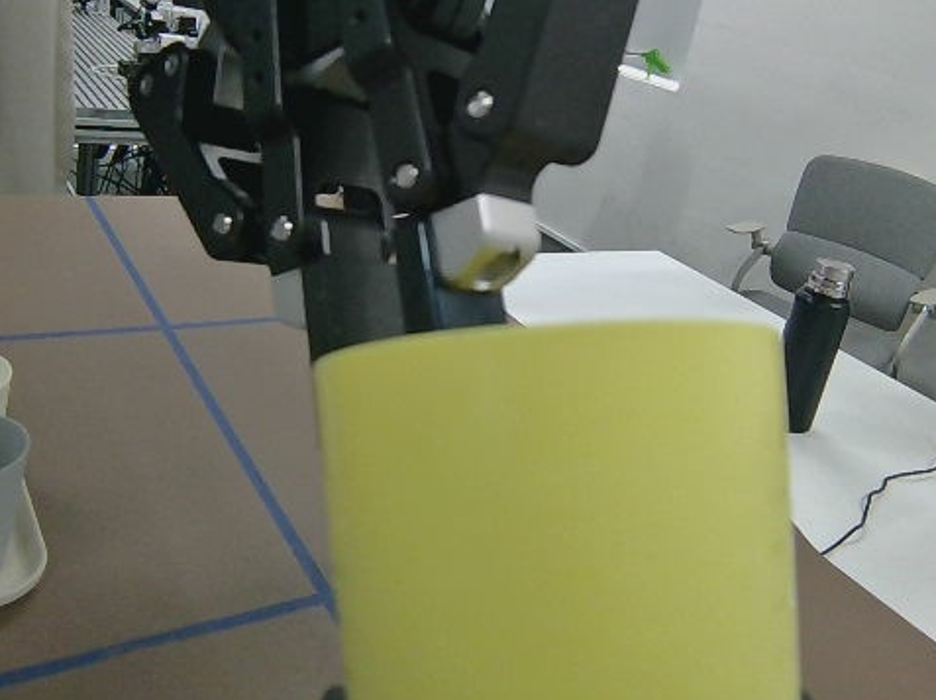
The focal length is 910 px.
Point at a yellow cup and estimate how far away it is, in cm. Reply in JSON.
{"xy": [560, 500], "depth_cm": 10.6}
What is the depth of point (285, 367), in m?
0.873
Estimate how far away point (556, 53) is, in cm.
16.2
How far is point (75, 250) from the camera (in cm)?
104.1
